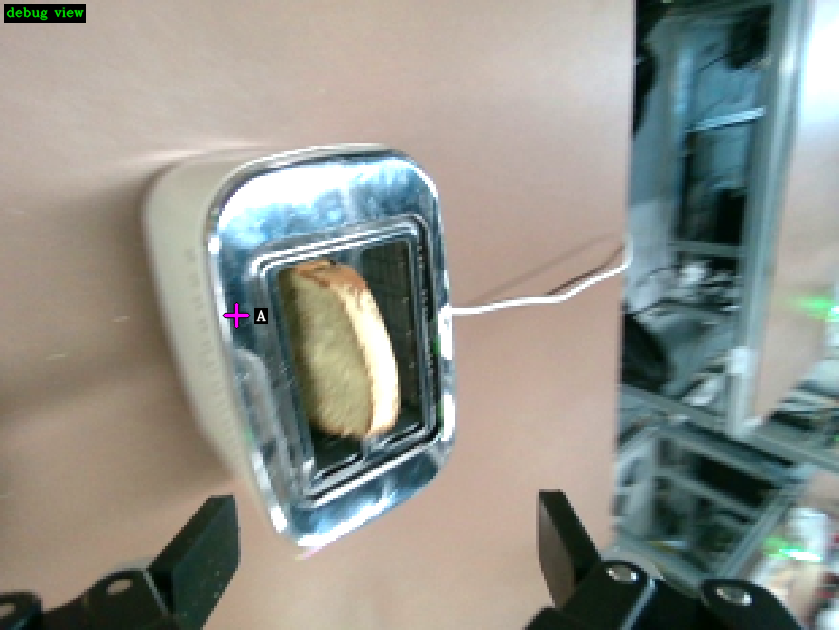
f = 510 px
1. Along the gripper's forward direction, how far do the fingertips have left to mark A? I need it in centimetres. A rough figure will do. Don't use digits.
Ten centimetres
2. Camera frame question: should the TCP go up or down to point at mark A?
Up
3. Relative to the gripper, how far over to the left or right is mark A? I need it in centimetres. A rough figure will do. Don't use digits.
Eight centimetres left
